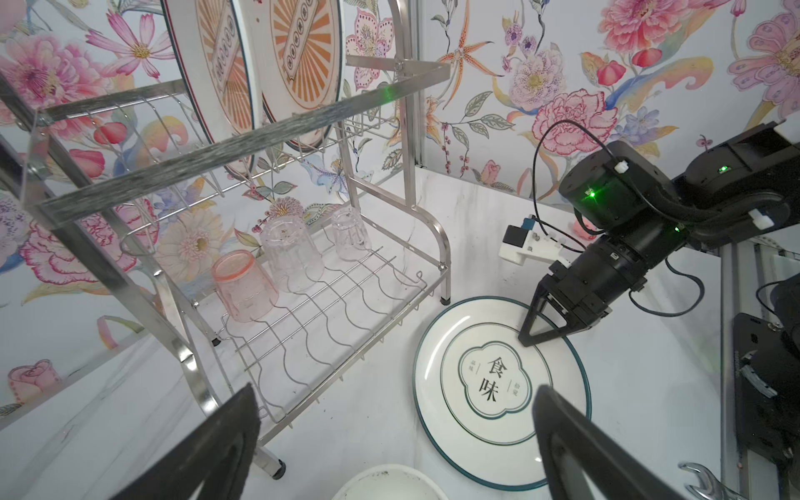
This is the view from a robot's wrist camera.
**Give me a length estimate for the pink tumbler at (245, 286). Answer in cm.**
Probably 10.3 cm.

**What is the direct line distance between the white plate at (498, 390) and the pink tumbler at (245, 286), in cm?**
It comes to 36.4 cm.

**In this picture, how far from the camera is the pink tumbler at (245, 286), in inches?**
I'd say 15.4 in.

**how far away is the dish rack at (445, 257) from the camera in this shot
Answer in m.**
Roughly 0.413 m.

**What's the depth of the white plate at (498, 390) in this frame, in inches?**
The depth is 14.2 in.

